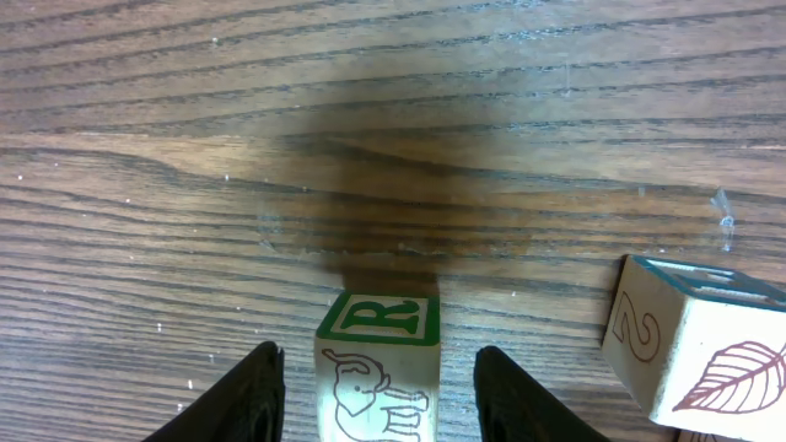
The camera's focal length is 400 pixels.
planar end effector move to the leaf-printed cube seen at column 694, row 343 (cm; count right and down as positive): [6.3, -1.4]
